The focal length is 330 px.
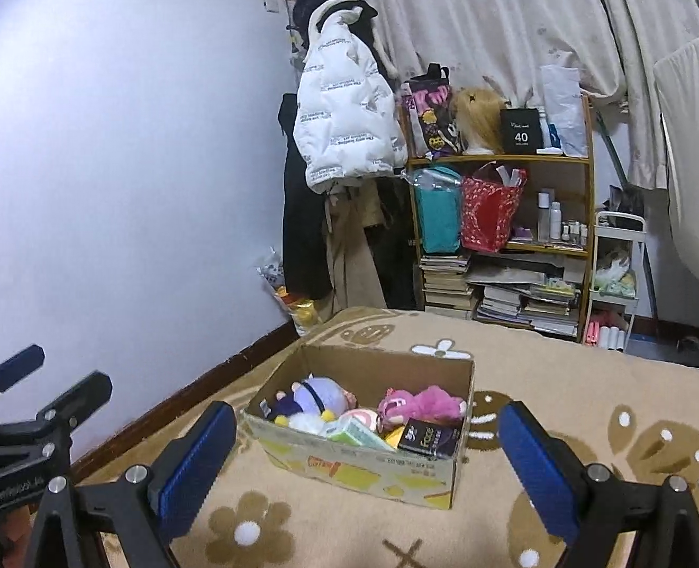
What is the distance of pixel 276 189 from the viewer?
1.43 metres

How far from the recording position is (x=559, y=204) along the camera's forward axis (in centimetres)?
101.3

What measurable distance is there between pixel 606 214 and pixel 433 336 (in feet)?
2.54

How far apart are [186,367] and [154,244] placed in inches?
20.45

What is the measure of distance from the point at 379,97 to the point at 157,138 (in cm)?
83.2

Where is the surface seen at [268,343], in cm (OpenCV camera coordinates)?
(-38.9, 27.9, 150.0)

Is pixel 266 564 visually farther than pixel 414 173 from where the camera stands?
No

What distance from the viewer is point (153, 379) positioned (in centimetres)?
109.8

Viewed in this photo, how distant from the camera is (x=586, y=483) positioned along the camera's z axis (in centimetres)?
5.3

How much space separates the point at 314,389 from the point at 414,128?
104.4cm

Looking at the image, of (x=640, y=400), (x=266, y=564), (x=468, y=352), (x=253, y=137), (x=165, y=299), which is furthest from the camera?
(x=253, y=137)

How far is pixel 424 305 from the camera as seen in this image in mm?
1388

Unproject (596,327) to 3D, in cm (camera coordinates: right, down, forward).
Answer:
(94.5, 14.7, 98.6)

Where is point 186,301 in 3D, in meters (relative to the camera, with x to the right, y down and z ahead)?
(-0.652, 0.059, 1.191)

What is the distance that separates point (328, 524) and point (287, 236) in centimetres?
111.4

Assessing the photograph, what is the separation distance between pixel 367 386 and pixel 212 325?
3.423 feet

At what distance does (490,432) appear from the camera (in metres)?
0.37

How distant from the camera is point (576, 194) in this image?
40.88 inches

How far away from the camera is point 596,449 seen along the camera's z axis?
0.29 m

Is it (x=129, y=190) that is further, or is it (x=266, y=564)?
(x=129, y=190)

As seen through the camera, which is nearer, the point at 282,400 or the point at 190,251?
the point at 282,400

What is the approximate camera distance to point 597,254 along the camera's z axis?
3.048 feet

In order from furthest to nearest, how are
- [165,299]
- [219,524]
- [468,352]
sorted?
[165,299]
[468,352]
[219,524]
